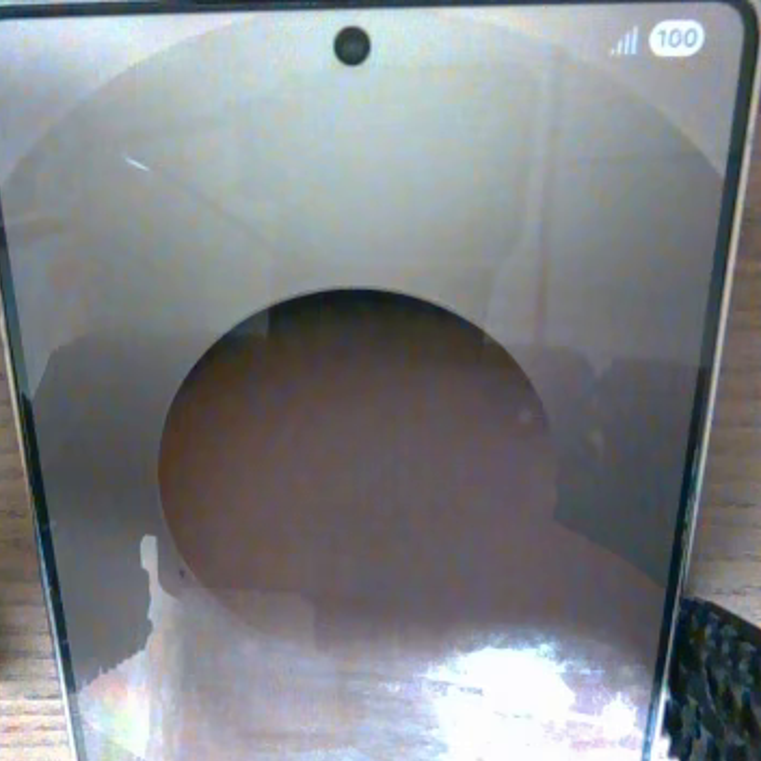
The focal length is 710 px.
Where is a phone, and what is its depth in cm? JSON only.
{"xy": [362, 212], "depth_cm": 7.0}
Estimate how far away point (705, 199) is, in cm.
7.0
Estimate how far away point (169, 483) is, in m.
0.081
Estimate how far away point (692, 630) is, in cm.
9.1
